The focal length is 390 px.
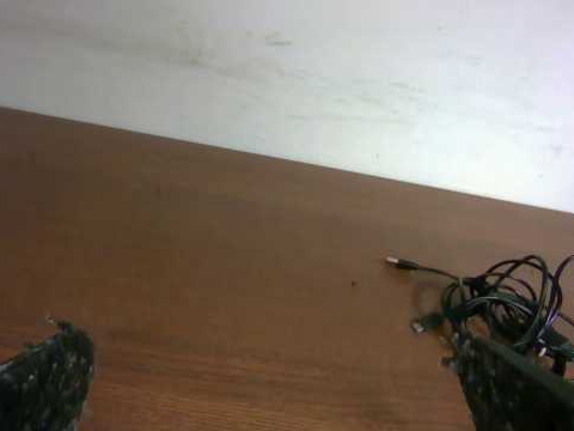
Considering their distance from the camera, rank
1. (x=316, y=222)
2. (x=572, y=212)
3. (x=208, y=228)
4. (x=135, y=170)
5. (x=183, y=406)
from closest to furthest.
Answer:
(x=183, y=406) → (x=208, y=228) → (x=316, y=222) → (x=135, y=170) → (x=572, y=212)

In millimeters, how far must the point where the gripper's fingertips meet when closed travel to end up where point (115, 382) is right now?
217

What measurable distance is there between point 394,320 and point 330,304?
60mm

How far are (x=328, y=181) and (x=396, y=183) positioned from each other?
4.76 inches

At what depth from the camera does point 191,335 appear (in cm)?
30.5

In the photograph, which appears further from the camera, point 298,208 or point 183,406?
point 298,208

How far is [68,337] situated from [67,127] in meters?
0.606

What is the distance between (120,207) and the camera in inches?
17.16

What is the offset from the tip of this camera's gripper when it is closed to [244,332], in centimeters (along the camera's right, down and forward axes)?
(-3.3, 6.2, 22.2)

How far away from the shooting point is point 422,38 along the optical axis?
0.536 meters

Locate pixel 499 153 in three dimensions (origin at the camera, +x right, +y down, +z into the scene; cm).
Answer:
(33.4, -9.7, 60.8)

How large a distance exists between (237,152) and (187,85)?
12.5 centimetres

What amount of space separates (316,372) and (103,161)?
39.9 cm

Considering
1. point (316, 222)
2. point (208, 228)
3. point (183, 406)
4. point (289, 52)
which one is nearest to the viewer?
point (183, 406)

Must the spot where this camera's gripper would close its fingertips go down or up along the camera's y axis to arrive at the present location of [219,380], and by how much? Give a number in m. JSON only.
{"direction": "down", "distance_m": 0.084}

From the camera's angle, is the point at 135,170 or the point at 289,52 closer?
the point at 135,170

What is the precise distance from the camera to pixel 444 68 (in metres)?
0.553

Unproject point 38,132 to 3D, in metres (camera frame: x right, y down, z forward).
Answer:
(-0.361, -0.121, 0.559)

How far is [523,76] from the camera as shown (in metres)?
0.551

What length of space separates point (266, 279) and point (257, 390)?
119 mm

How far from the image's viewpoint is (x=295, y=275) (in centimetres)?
38.8

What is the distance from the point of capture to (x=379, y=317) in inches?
14.10

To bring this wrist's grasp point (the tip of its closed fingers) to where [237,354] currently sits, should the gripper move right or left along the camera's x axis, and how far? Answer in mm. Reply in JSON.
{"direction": "left", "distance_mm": 37}

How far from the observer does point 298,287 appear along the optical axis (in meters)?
0.374

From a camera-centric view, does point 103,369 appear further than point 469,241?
No

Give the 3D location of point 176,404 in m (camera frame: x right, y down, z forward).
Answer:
(-0.073, 0.125, 0.256)

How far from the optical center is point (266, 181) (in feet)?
1.805
